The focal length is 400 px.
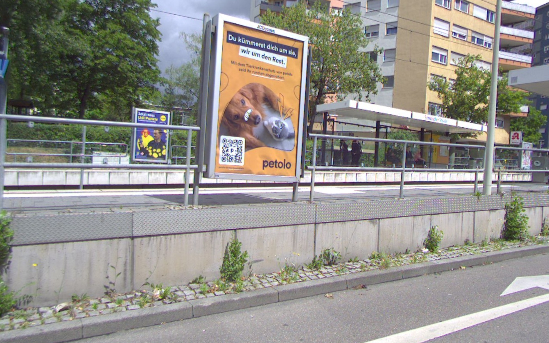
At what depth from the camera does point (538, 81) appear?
1136 centimetres

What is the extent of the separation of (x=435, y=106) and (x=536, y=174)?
3588 cm

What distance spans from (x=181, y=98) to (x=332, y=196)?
129 feet

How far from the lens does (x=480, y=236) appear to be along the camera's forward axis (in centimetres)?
747

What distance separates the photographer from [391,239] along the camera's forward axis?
6.28 m

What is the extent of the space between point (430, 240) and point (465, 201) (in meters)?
1.16

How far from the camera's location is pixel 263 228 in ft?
16.5

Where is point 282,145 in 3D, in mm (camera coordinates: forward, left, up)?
(5253, -104, 328)

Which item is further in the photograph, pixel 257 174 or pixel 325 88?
pixel 325 88

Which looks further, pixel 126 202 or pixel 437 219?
pixel 437 219

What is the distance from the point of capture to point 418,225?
664 centimetres

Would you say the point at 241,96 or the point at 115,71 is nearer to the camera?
the point at 241,96

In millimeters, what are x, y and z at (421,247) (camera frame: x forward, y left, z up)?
(6550, -2365, -1169)

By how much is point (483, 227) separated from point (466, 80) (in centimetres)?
3260

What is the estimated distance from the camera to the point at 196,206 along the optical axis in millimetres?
4526

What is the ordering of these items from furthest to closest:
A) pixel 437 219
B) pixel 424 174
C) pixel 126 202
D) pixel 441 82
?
pixel 441 82 → pixel 424 174 → pixel 437 219 → pixel 126 202

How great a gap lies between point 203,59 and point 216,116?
0.66 metres

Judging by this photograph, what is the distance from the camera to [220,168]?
4.81 meters

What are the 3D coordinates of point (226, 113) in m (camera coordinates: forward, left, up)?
(4.83, 0.58, 0.67)

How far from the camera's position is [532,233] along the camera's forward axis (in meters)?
8.15

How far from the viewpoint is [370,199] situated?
604cm

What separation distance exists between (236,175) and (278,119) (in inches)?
36.7

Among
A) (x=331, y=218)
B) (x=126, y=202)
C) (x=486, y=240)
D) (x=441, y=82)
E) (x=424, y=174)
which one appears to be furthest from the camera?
(x=441, y=82)
